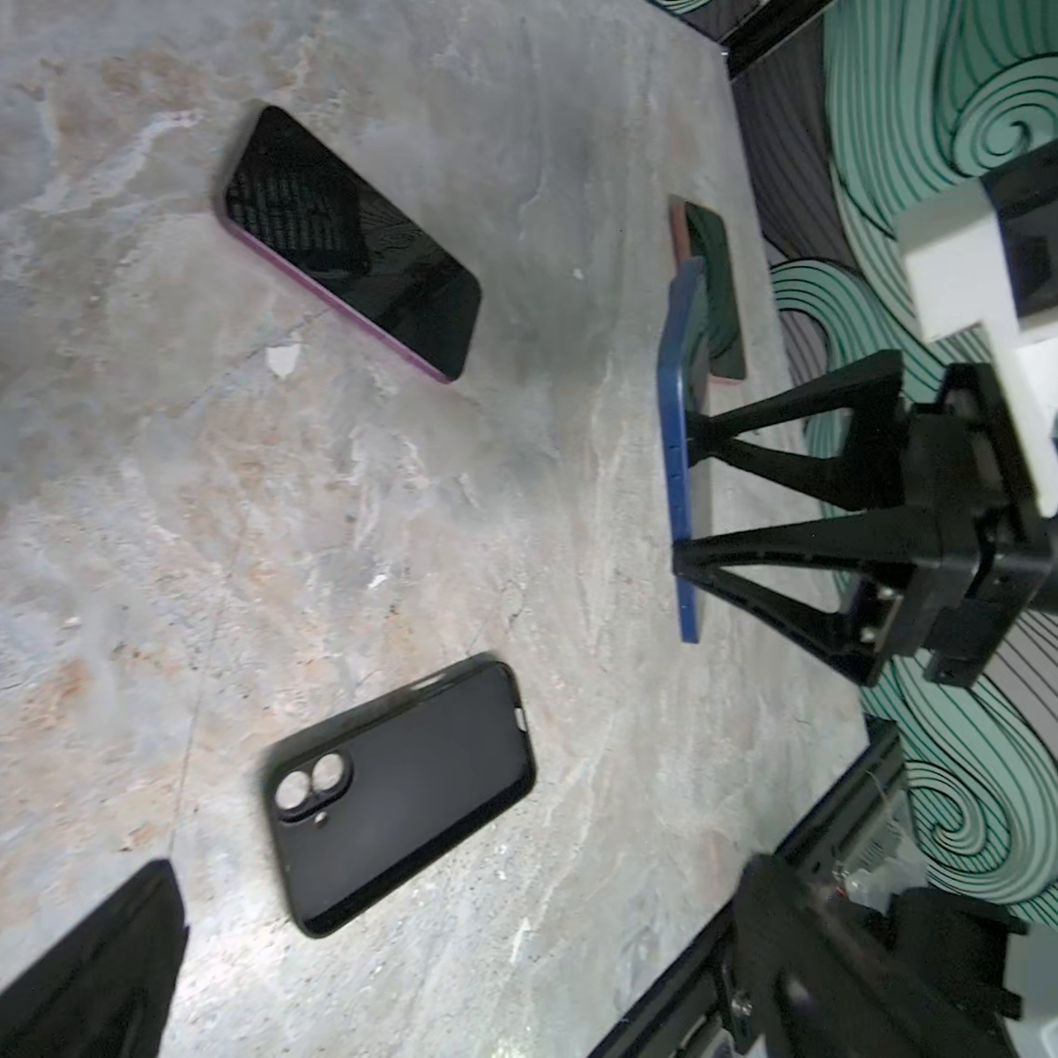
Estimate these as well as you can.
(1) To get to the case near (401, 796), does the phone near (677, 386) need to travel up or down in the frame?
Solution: Down
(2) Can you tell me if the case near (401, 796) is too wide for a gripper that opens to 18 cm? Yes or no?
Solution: No
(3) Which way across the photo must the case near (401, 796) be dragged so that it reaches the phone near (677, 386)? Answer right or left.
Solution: Right
